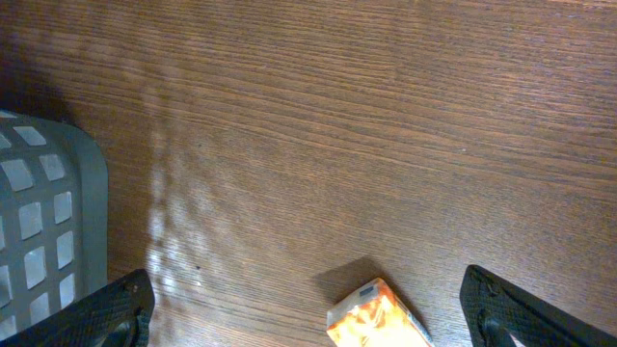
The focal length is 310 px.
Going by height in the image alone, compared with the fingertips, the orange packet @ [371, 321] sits lower.
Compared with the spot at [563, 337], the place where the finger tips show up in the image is higher.
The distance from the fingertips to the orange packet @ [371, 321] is 148 millimetres.
